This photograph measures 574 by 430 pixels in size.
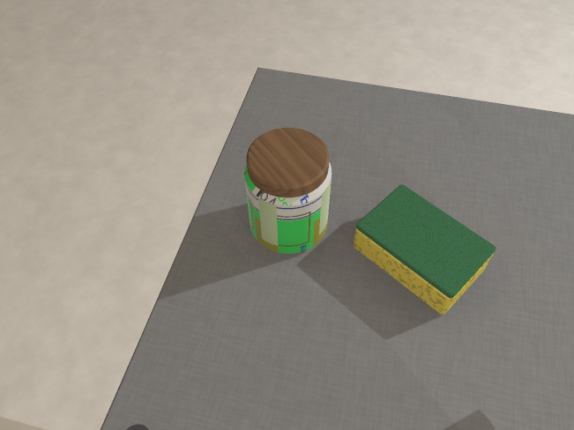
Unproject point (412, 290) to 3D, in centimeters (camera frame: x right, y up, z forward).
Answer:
(11.1, -6.7, 47.2)

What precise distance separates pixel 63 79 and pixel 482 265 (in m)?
1.53

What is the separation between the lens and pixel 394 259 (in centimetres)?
46.3

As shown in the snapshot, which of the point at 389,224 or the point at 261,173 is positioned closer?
the point at 261,173

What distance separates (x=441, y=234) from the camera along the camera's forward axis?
46.8 centimetres

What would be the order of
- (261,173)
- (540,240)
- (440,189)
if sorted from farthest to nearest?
(440,189), (540,240), (261,173)

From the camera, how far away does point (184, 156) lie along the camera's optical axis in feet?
4.75

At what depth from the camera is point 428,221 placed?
477mm

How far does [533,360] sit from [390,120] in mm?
295

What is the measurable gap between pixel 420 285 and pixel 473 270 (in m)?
0.04

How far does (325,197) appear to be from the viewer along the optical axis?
0.46 metres

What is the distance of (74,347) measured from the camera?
1.12m

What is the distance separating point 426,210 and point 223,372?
0.23 metres

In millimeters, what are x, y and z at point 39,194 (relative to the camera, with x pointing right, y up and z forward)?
(-642, 54, 1375)

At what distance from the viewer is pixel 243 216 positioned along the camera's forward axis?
0.53 meters

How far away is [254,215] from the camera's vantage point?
1.547 ft

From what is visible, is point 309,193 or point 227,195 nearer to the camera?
point 309,193
